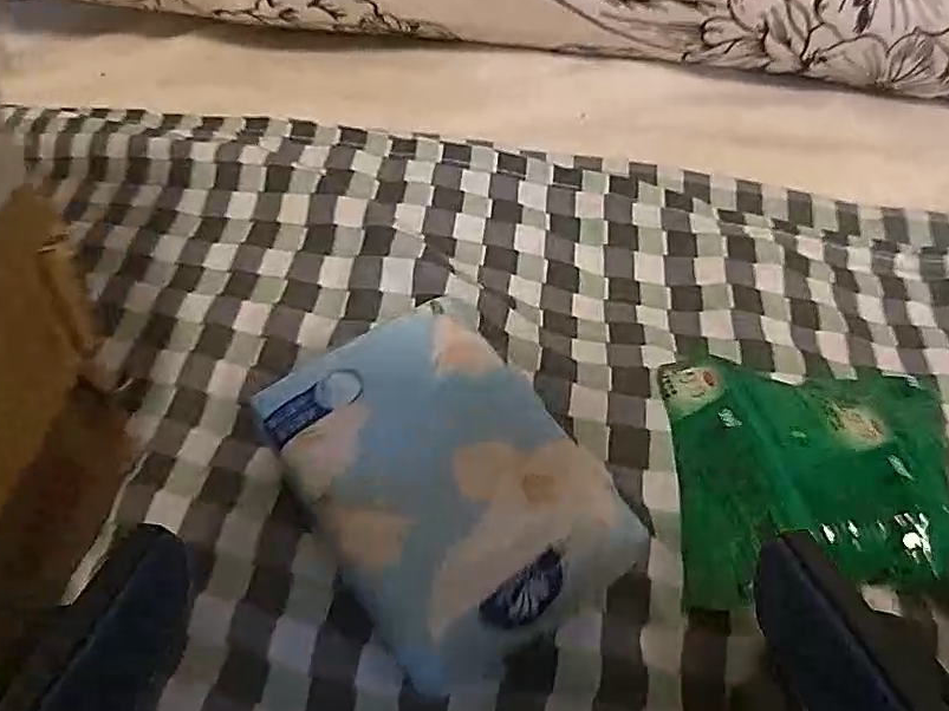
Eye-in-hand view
Exchanging the tissue pack @ (444, 486) with the green packet @ (811, 468), does the green packet @ (811, 468) travel toward the image's right or left side? left
If you subtract the horizontal image position of the tissue pack @ (444, 486) from that of the green packet @ (811, 468), measured from the left edge, is the result positive? yes
